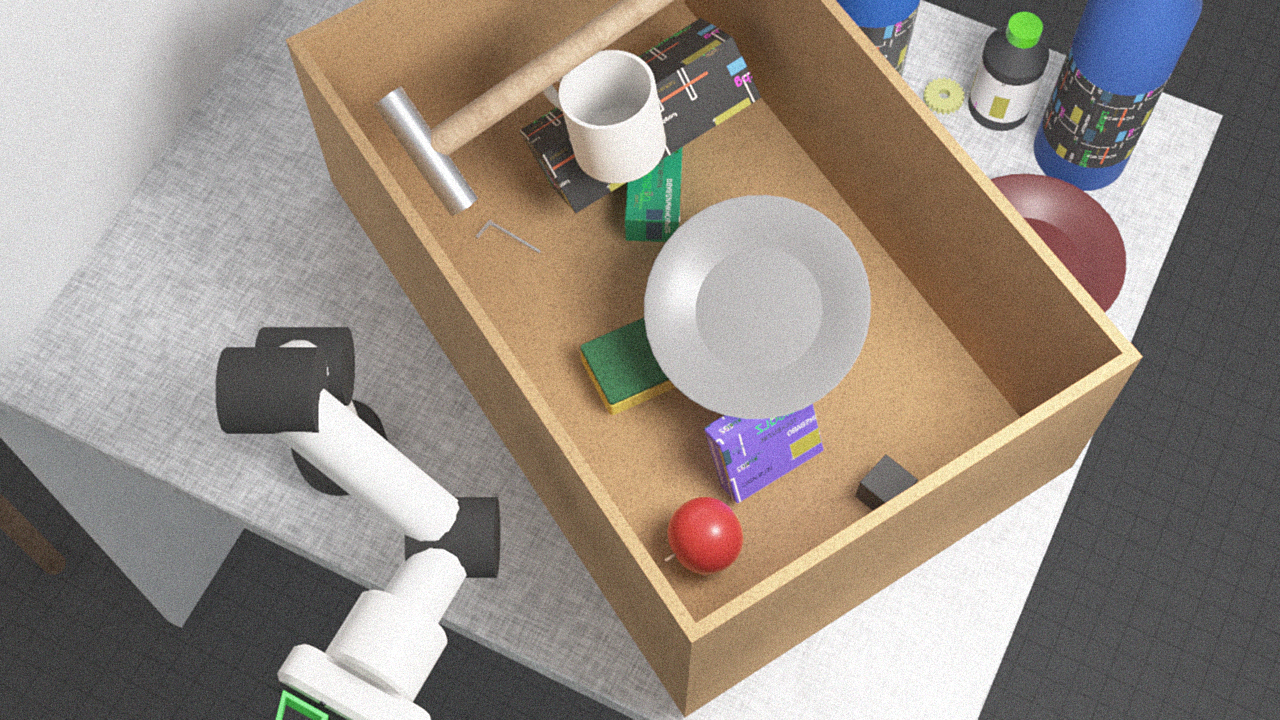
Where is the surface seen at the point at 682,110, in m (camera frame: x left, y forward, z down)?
(-0.038, 1.462, -0.222)

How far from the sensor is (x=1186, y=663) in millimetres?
2050

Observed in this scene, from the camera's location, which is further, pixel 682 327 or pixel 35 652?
pixel 35 652

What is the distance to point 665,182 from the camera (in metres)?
1.491

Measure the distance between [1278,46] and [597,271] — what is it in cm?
143.1

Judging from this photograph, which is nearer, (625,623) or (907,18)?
(625,623)

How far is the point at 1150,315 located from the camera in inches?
88.96

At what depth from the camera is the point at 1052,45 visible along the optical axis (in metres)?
2.455

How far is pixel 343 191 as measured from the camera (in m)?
1.503

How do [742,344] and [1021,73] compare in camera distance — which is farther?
[1021,73]

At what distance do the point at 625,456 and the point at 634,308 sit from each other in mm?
144

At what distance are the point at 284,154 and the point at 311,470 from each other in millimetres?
342

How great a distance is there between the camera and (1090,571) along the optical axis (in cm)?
210.2

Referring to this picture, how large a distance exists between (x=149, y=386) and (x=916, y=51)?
78.8 cm

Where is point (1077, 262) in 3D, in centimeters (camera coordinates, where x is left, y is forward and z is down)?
(-39.8, 149.7, -8.9)

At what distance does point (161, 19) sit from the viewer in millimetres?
1461

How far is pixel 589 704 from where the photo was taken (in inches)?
79.92
